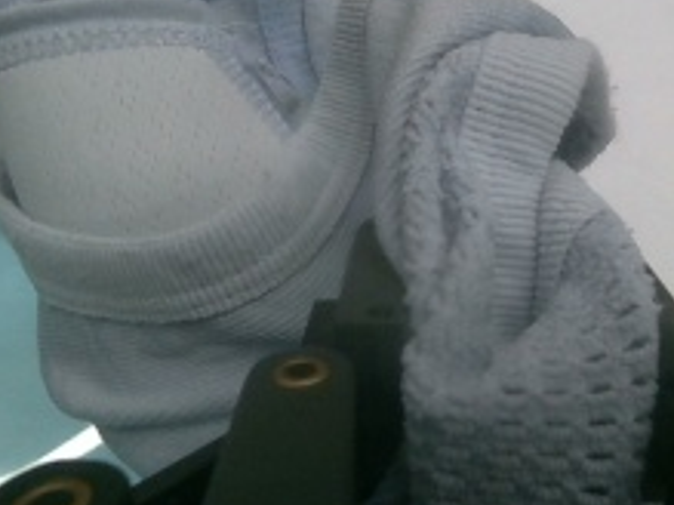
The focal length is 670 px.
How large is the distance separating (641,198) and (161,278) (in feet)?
0.96

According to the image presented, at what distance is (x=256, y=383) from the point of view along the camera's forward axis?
2.87 inches

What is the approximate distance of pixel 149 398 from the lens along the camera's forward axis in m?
0.13

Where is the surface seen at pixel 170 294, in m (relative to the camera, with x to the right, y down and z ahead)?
(-0.029, 0.007, 0.123)

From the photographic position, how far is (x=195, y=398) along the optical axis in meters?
0.13

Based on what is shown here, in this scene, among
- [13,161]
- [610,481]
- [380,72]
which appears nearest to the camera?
[610,481]

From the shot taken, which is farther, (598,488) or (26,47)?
(26,47)

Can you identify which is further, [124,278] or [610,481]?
[124,278]

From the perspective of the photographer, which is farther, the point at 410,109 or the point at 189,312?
the point at 189,312

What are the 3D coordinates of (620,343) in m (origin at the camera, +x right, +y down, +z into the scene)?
(0.032, 0.010, 0.073)

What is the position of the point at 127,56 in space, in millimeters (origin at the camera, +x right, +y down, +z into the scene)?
(-38, -36, 126)

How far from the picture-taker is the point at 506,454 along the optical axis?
7.4 centimetres

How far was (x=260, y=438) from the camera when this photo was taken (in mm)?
64

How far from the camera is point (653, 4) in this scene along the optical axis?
38.8 cm

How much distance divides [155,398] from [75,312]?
2.2 cm

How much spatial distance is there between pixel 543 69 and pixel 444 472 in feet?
0.18

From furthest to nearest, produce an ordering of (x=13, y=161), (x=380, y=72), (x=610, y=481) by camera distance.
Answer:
(x=13, y=161) → (x=380, y=72) → (x=610, y=481)

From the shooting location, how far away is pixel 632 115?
35.7cm

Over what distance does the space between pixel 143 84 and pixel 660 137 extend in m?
0.32

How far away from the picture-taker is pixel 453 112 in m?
0.09

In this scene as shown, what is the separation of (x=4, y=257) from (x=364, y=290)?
0.23 m

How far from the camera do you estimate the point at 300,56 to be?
14.0 centimetres
